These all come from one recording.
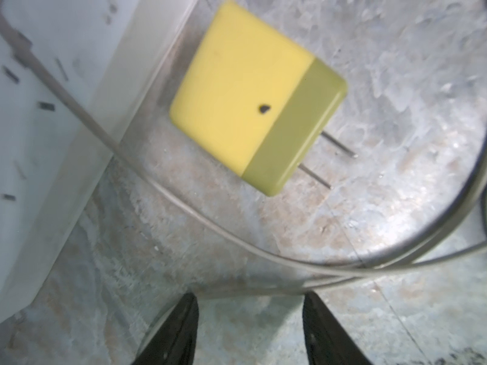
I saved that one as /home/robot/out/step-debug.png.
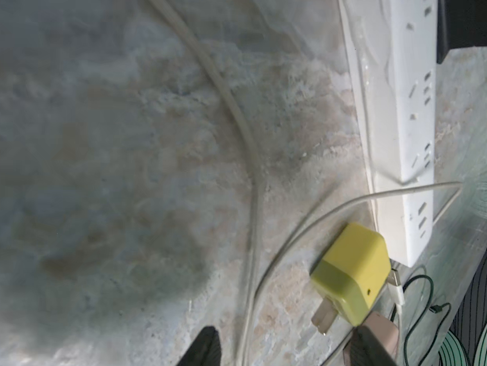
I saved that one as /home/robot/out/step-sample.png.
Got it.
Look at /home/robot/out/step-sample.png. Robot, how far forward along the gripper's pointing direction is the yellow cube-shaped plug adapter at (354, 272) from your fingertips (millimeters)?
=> Approximately 51 mm.
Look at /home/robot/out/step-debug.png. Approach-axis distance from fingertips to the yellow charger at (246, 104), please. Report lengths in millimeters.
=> Approximately 9 mm.
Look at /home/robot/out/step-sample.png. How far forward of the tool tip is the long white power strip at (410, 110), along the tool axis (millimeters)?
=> Approximately 79 mm.
